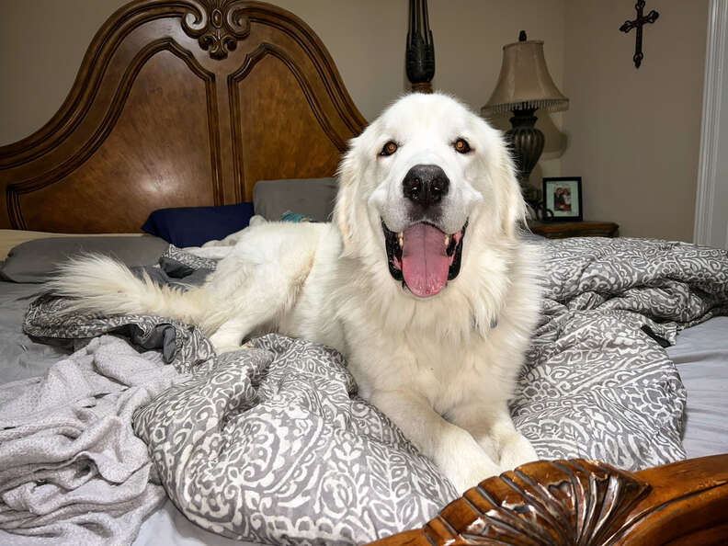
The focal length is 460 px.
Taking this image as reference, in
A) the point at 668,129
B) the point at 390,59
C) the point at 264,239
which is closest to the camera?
the point at 264,239

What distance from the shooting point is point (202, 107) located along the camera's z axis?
3459mm

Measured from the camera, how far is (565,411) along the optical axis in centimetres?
106

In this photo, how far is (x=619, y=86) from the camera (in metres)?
3.83

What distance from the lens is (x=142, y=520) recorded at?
78cm

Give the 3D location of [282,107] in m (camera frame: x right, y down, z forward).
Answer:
(-0.64, -1.31, 3.64)

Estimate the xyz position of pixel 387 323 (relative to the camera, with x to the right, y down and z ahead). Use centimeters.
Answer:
(7, 14, 132)

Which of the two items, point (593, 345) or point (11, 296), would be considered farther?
point (11, 296)

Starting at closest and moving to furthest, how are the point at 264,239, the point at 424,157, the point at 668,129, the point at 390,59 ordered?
1. the point at 424,157
2. the point at 264,239
3. the point at 668,129
4. the point at 390,59

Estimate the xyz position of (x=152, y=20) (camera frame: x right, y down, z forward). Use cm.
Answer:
(-150, -179, 327)

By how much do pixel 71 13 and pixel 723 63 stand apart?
4331 millimetres

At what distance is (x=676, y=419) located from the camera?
1029mm

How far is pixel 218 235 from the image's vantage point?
2.95 metres

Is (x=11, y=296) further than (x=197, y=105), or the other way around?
(x=197, y=105)

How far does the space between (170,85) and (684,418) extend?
359cm

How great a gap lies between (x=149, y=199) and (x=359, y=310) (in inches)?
102

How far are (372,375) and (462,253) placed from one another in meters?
0.43

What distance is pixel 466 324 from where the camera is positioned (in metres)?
1.31

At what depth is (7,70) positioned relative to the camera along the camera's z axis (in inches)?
124

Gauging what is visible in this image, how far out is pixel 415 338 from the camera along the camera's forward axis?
1303 millimetres

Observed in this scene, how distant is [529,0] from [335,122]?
2.37 meters

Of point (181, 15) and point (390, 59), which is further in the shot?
point (390, 59)

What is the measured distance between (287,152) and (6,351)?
255 centimetres
